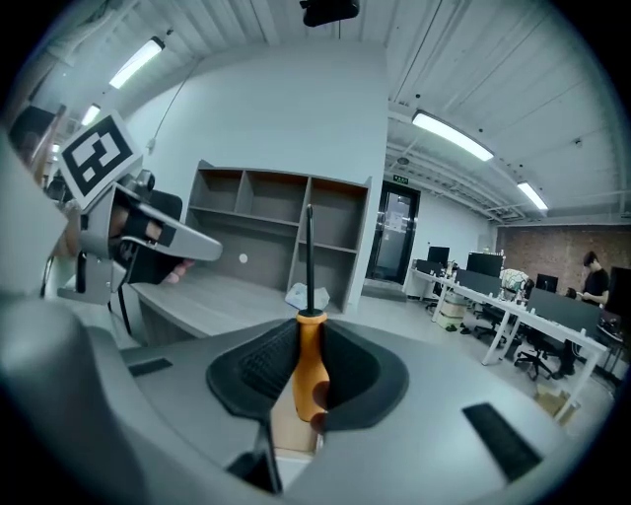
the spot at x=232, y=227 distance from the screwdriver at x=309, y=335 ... 0.804 meters
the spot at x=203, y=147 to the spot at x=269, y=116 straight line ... 0.470 meters
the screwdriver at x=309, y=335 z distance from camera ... 0.100 meters
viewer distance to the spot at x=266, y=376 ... 0.063 meters
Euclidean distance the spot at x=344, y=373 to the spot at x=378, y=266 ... 3.666 meters
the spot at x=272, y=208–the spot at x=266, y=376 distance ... 0.740 meters
